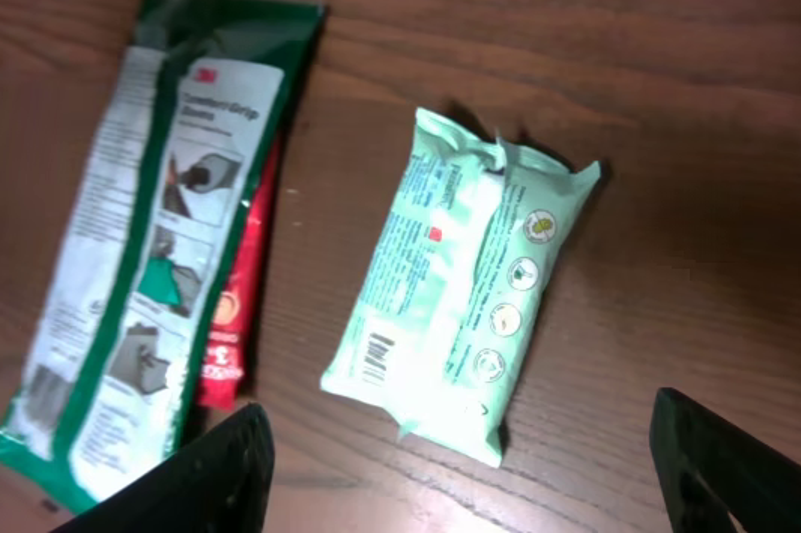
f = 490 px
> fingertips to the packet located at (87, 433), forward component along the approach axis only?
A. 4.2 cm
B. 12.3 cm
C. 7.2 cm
B
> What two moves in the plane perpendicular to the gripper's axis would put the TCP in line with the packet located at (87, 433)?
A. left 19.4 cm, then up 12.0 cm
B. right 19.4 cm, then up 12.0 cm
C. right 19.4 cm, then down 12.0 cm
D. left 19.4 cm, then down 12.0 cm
D
